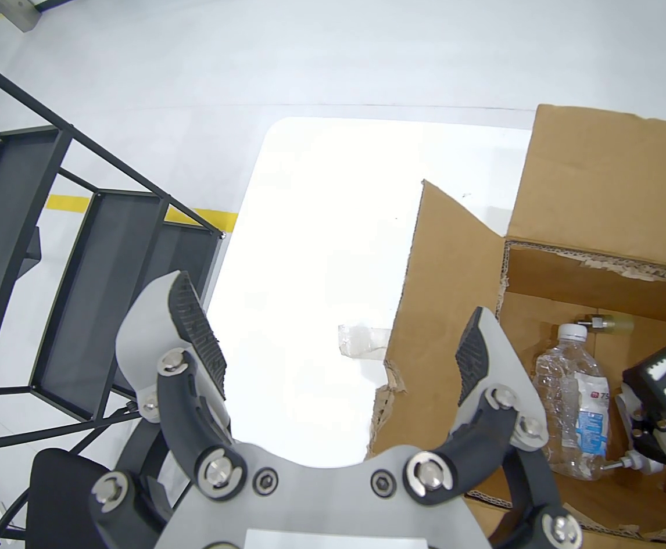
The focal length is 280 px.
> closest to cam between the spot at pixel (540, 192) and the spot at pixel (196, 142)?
spot at pixel (540, 192)
